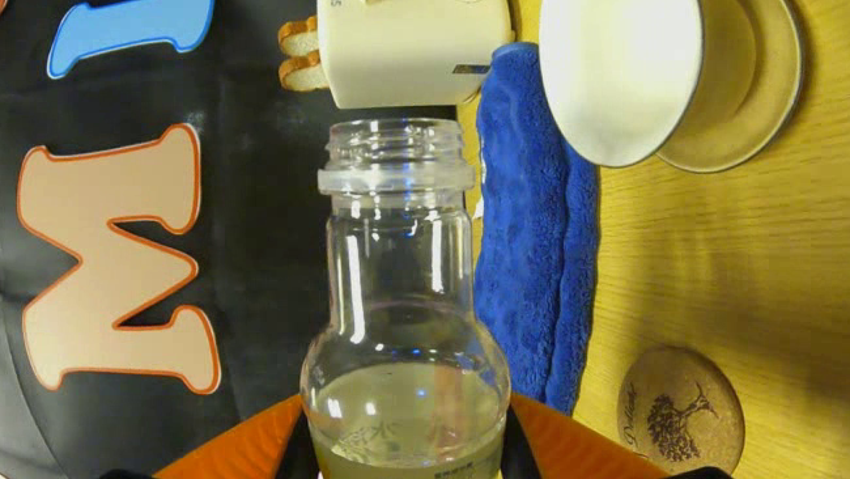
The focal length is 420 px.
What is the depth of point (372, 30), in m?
0.28
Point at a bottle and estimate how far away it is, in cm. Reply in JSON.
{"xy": [404, 391], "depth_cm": 9.6}
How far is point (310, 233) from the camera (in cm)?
48.2
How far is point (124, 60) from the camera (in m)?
0.43
